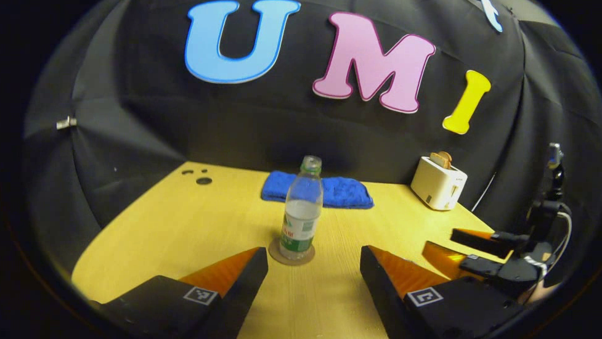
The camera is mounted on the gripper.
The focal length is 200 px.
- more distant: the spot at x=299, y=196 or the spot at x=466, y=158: the spot at x=466, y=158
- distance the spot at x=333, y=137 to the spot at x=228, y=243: 17.1 inches
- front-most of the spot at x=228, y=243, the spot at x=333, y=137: the spot at x=228, y=243
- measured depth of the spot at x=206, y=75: 17.1 inches
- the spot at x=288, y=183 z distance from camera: 22.8 inches
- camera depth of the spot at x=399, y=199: 24.6 inches
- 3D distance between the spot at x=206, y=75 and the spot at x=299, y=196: 17.3 inches
